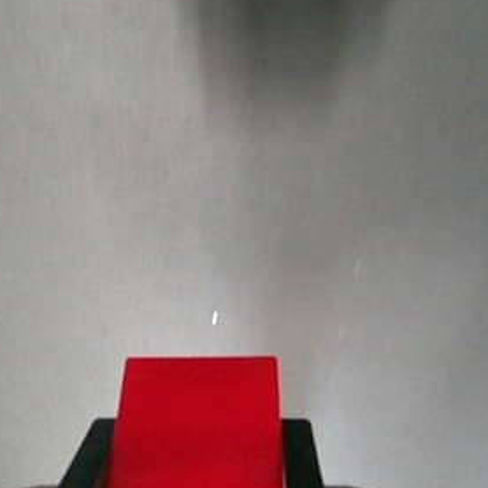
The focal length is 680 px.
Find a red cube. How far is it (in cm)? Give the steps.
Location: (197, 464)
Endpoints: (111, 464), (281, 464)
Span in pixels = 281 - 111 = 170 px
Physical span ~ 3.3 cm
Distance from the camera = focal length * physical span / span in pixels = 680 * 3.3 / 170 = 13.2 cm
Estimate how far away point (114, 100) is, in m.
0.202
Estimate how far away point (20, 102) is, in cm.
20.2
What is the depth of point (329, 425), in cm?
34.9
